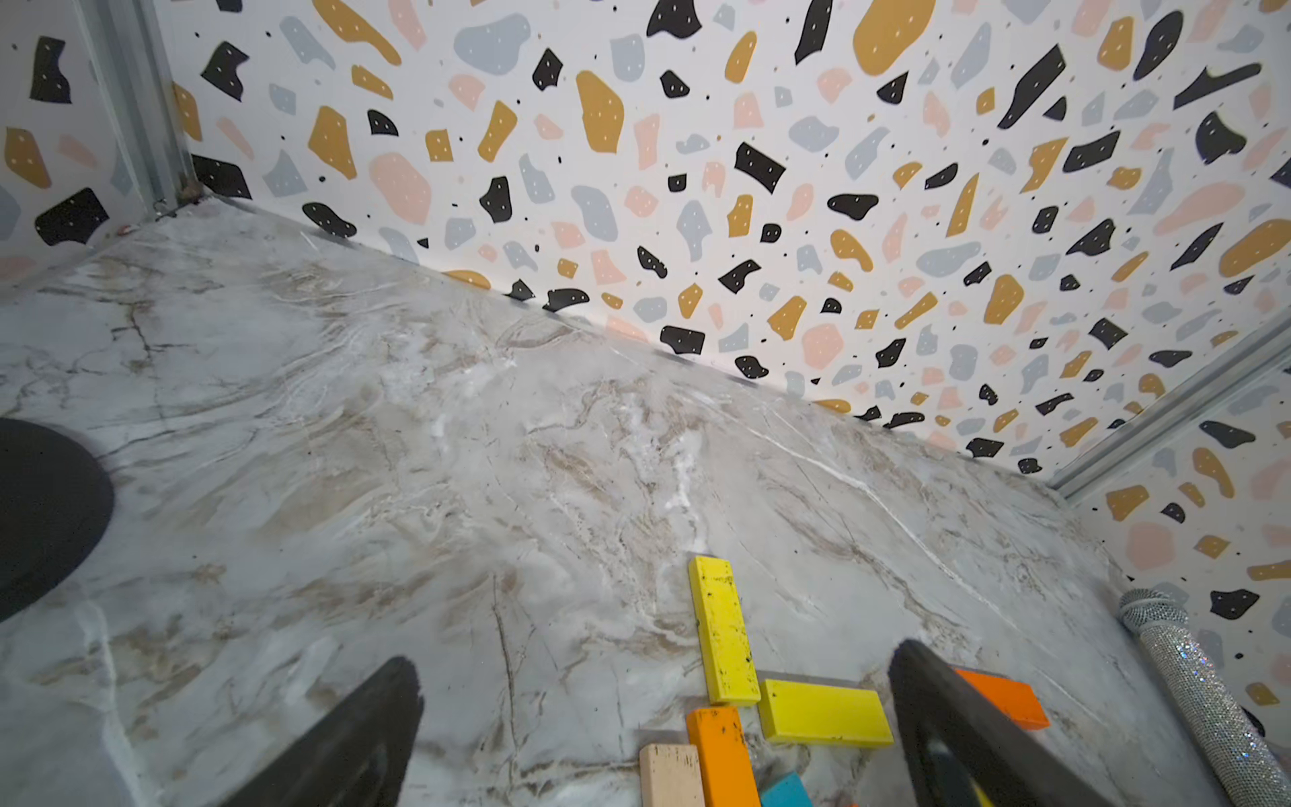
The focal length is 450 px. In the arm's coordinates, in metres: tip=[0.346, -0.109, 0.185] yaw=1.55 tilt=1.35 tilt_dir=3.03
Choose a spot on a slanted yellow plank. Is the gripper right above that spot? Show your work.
Slanted yellow plank: at (723, 637)
Spot straight below the gripper: below the picture
Offset right in the picture ≈ 0.122 m
Offset up in the picture ≈ 0.099 m
Picture right, in the arm's axes = (cos(yaw), sin(yaw)) = (cos(1.55), sin(1.55)) = (0.021, 1.000)
Picture up, in the arm's axes = (-sin(yaw), cos(yaw)) = (-1.000, 0.021)
Move = offset right · picture right + offset up · picture up = 0.122 · (0.021, 1.000) + 0.099 · (-1.000, 0.021) = (-0.096, 0.124) m
New position = tip + move = (0.346, -0.109) + (-0.096, 0.124) = (0.250, 0.015) m
Distance to move = √((-0.096)² + 0.124²) = 0.157 m
Lined up (within 0.02 m)? 0.157 ≥ 0.02, so no
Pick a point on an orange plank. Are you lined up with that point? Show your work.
Orange plank: at (715, 727)
Spot straight below the gripper: below the picture
Offset right in the picture ≈ 0.109 m
Offset up in the picture ≈ 0.049 m
Picture right, in the arm's axes = (cos(yaw), sin(yaw)) = (cos(1.55), sin(1.55)) = (0.021, 1.000)
Picture up, in the arm's axes = (-sin(yaw), cos(yaw)) = (-1.000, 0.021)
Move = offset right · picture right + offset up · picture up = 0.109 · (0.021, 1.000) + 0.049 · (-1.000, 0.021) = (-0.047, 0.110) m
New position = tip + move = (0.346, -0.109) + (-0.047, 0.110) = (0.299, 0.001) m
Distance to move = √((-0.047)² + 0.110²) = 0.120 m
Lined up (within 0.02 m)? 0.120 ≥ 0.02, so no
